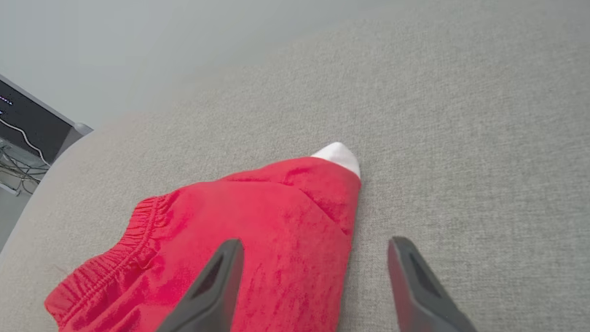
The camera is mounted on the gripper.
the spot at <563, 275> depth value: 13 cm
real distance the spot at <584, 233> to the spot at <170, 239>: 21 cm
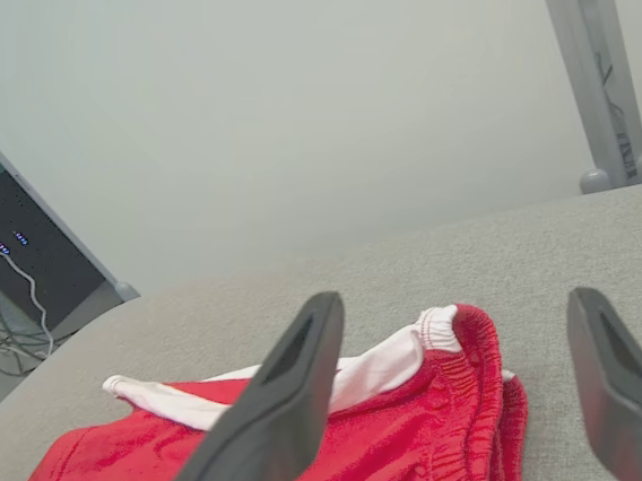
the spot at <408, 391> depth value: 27 cm
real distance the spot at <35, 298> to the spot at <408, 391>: 166 cm
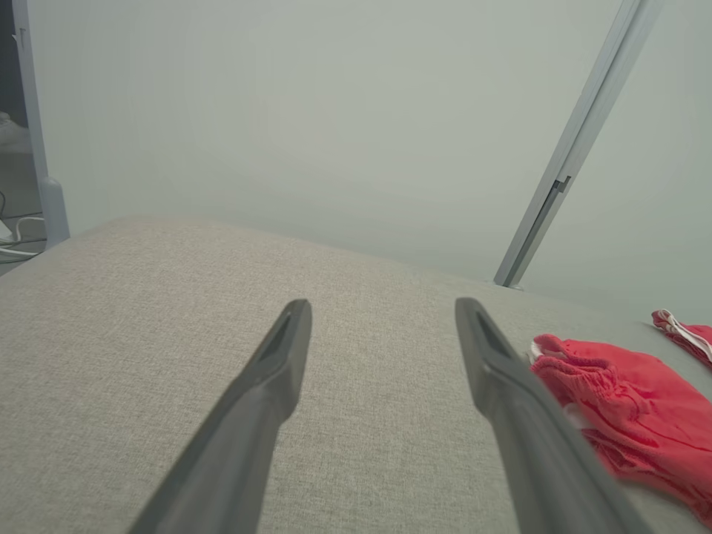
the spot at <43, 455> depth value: 19 cm
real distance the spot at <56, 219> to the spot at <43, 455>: 83 cm
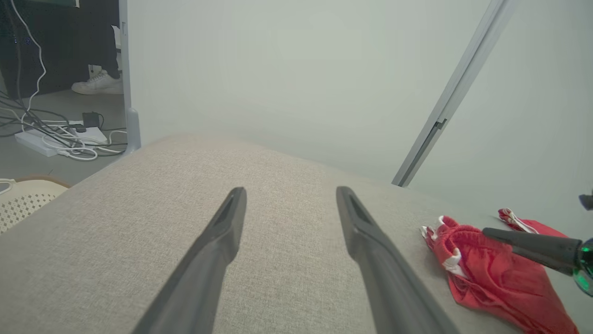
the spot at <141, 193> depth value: 29 cm
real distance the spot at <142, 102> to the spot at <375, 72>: 77 cm
